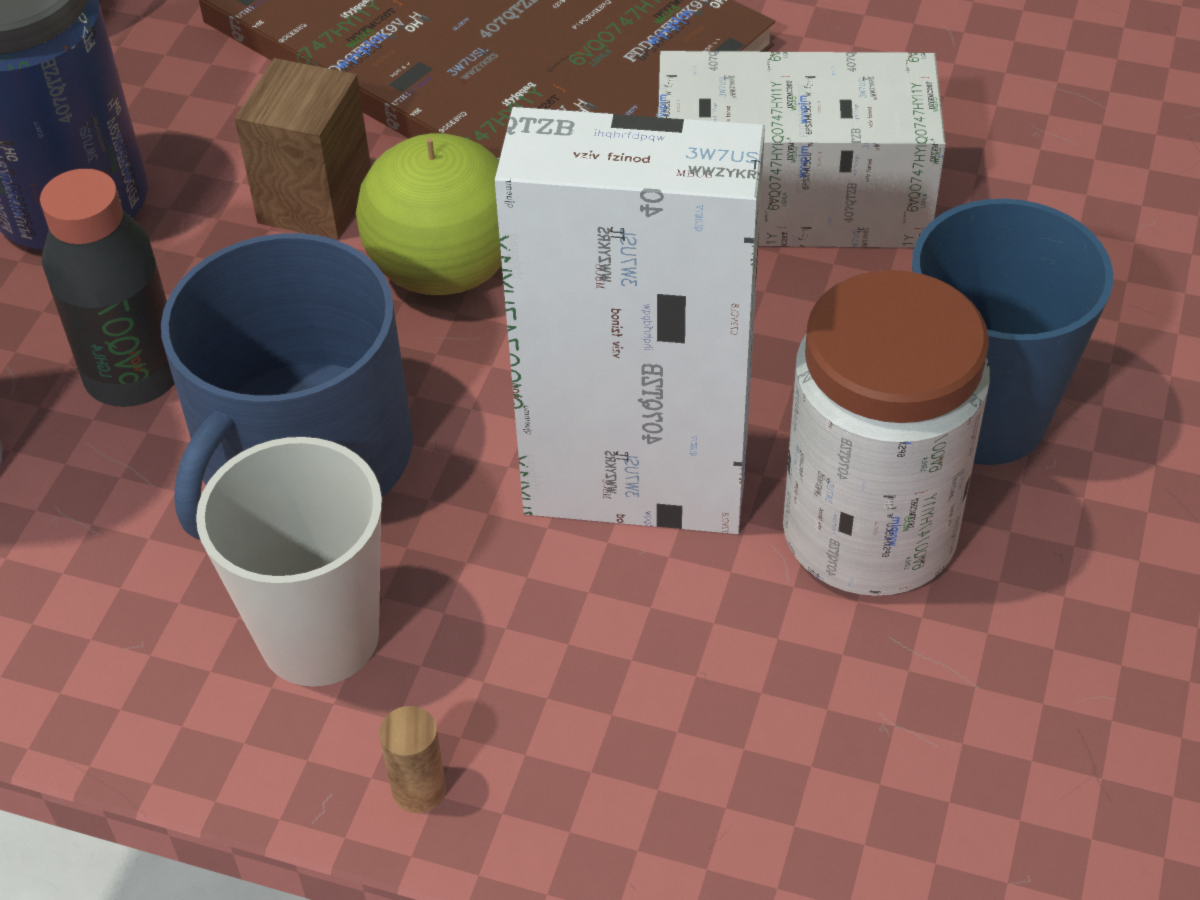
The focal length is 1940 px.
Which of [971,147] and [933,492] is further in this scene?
[971,147]

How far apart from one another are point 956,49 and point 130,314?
441 mm

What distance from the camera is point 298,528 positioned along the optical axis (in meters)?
0.747

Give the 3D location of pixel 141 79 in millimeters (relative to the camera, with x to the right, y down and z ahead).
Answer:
(-232, -188, 980)

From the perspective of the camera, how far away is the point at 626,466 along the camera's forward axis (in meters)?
0.763

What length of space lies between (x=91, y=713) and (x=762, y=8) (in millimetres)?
507

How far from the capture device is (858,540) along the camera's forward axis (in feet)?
2.413

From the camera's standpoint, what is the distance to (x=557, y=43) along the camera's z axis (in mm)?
967

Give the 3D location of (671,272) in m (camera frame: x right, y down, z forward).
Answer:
(0.025, -0.062, 0.677)

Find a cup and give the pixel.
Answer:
(1021, 293)

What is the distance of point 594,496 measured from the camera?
0.781 m

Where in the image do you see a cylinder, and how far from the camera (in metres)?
[413,759], 0.681 metres

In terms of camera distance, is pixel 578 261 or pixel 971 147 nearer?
pixel 578 261

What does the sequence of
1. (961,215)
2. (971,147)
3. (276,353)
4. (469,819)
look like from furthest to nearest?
(971,147) > (276,353) > (961,215) > (469,819)

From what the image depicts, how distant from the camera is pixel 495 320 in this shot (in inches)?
34.17

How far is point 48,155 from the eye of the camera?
2.794 ft

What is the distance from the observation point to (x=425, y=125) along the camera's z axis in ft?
3.054

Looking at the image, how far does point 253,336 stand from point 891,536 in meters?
0.286

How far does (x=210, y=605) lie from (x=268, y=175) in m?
0.218
